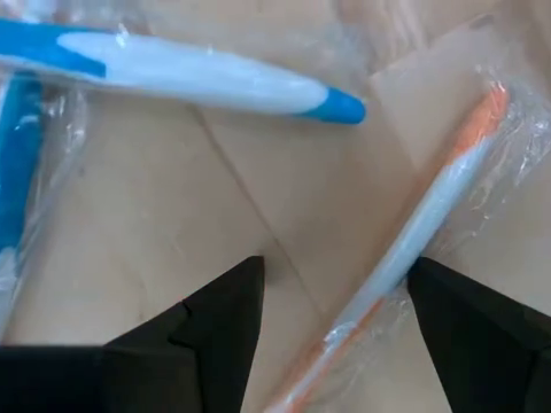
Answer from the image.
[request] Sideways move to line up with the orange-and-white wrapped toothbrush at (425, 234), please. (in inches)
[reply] 0.8 inches to the right
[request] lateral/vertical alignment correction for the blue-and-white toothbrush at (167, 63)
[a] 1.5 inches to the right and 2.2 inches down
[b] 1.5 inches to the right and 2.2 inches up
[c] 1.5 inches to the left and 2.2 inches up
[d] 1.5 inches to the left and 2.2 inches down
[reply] [c]
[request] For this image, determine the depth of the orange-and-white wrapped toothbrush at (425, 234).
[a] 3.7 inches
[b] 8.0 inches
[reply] [a]
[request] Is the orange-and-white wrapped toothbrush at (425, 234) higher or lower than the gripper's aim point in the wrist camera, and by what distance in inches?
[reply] 0.7 inches up
